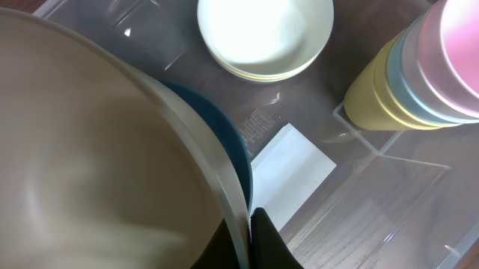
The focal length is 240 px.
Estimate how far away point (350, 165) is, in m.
0.273
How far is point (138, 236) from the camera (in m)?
0.137
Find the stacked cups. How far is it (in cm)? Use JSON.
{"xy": [419, 82], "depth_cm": 13.8}
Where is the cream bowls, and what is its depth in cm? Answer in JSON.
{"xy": [266, 37], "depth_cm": 26.8}
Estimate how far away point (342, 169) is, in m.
0.272
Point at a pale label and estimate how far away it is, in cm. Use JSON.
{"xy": [291, 175], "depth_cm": 27.0}
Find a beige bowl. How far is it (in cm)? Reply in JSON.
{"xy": [98, 149], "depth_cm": 13.3}
